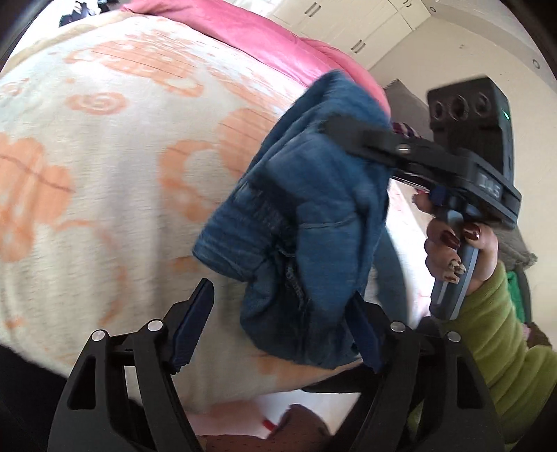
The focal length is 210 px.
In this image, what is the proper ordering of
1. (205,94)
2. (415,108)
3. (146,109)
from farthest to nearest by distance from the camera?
(415,108)
(205,94)
(146,109)

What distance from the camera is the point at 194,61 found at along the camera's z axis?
0.284 metres

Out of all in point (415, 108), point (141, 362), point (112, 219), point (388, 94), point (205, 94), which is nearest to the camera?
point (141, 362)

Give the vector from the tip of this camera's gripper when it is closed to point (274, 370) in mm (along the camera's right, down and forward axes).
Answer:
(-1, 68, 1)

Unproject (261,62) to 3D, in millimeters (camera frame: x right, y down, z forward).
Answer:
(-55, -628, 619)

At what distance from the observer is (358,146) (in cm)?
7.7

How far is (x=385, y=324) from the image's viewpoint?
0.073 metres

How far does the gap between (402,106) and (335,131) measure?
2.221 meters

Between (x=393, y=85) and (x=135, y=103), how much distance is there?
98.37 inches

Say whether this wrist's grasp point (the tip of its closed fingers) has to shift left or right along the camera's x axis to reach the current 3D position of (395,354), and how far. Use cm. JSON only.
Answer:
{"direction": "right", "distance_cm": 4.1}

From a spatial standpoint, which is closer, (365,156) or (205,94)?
(365,156)

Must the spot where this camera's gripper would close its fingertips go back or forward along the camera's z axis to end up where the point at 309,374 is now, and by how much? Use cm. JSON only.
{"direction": "forward", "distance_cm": 2.1}

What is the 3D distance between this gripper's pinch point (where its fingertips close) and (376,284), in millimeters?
156

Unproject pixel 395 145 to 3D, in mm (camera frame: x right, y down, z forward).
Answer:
(52, -37, 78)

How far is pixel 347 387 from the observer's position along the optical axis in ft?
1.224

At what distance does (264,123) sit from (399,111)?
1998 mm

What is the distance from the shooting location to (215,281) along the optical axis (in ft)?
0.423

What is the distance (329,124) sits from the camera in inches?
3.08

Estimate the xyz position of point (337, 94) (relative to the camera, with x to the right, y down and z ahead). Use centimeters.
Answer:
(3.0, -6.6, 8.7)

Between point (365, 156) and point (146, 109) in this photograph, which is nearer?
point (365, 156)

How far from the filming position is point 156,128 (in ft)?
0.516

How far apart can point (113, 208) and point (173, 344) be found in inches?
3.62

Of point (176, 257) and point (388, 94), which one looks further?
point (388, 94)

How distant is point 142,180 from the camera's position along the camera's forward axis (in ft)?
0.412

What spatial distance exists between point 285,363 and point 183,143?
0.203 meters

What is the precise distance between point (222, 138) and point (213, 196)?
0.085m

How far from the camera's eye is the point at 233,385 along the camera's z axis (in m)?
0.112
